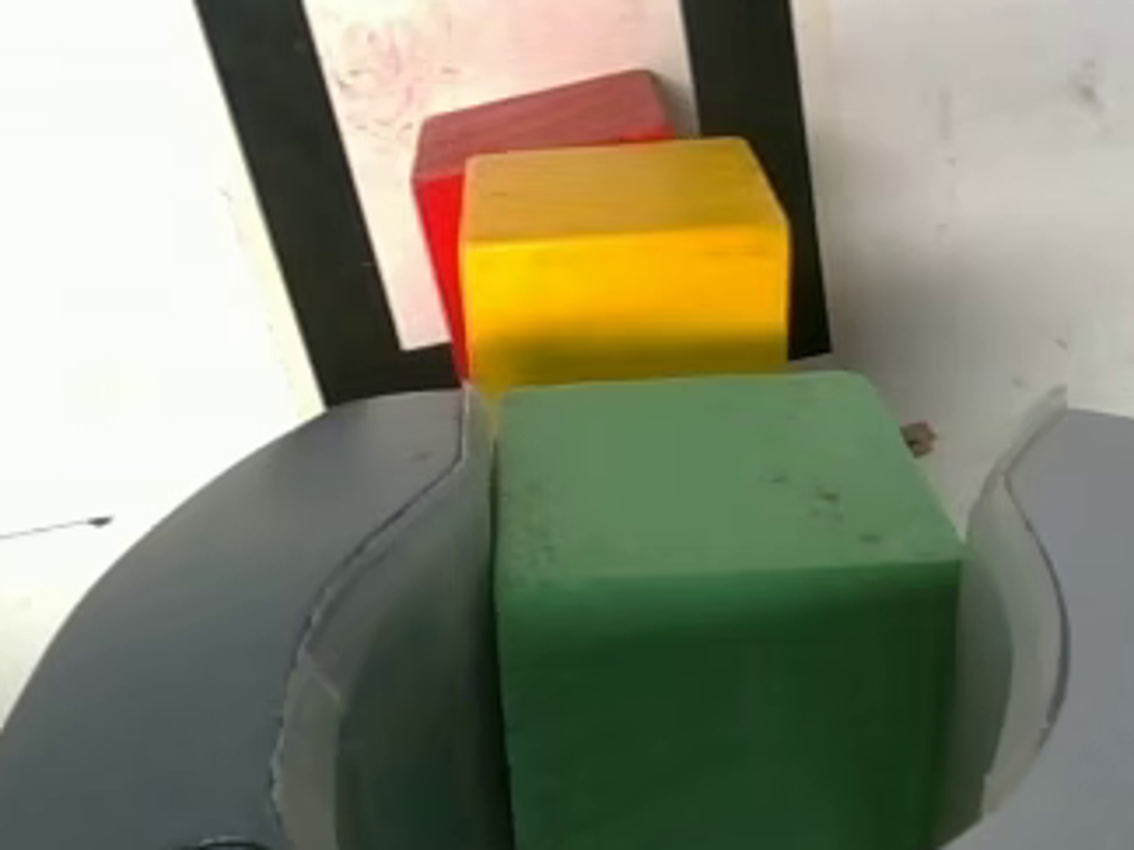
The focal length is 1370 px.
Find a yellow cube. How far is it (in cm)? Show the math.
Location: (614, 260)
Endpoints: (462, 276), (790, 251)
Span in pixels = sqrt((790 - 462)^2 + (276 - 251)^2) = 329 px
Physical span ≈ 4.1 cm
Depth = focal length * physical span / span in pixels = 1370 * 4.1 / 329 = 17.1 cm
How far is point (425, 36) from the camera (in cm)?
23.1
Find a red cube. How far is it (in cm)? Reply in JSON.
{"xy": [614, 110], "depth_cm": 21.8}
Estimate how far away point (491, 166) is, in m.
0.194
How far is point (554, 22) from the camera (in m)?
0.230
